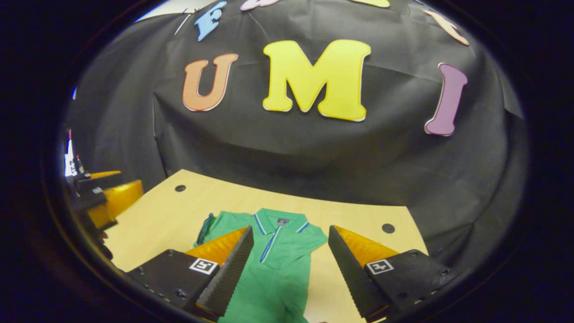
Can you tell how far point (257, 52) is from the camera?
~43.9 cm.
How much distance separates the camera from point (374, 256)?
~7.5 cm.
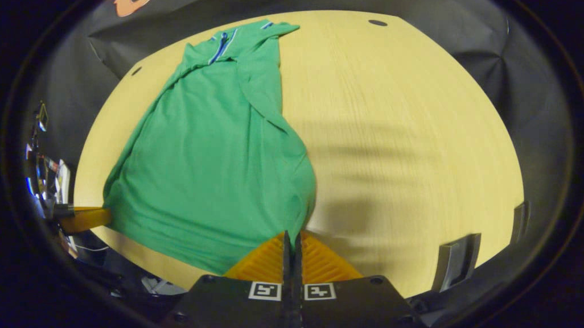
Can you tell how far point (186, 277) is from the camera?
~14.6 cm.
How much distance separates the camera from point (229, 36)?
~32.4 cm.
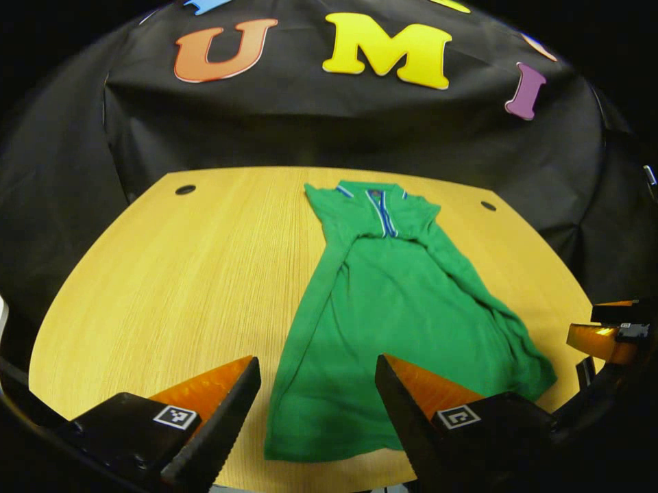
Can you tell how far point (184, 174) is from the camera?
~50.4 cm.
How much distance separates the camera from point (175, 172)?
~51.5 cm.
